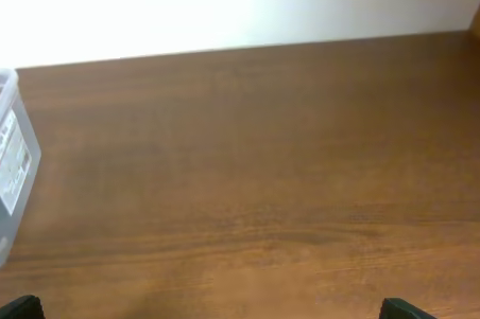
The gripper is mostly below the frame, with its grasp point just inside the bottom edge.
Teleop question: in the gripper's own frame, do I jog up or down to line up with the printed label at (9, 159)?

Down

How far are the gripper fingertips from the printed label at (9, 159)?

Approx. 28.2 centimeters

